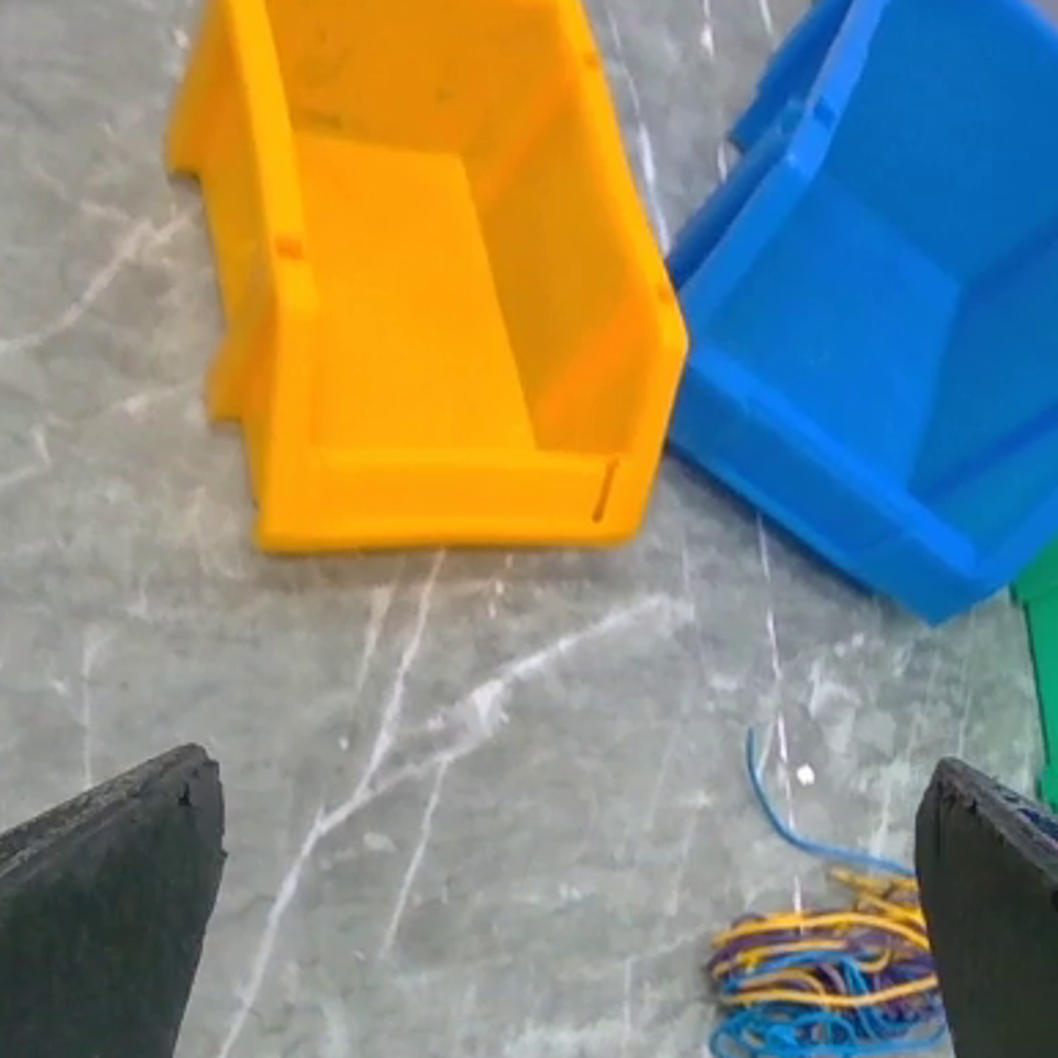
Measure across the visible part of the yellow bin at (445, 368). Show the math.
True span ≈ 13.1 cm
Edge pixels: (217, 261), (658, 251)
Apparent span = sqrt((658 - 217)^2 + (261 - 251)^2) = 441 px
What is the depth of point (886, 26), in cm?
49.6
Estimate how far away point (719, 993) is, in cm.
35.9
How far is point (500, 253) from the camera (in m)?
0.42
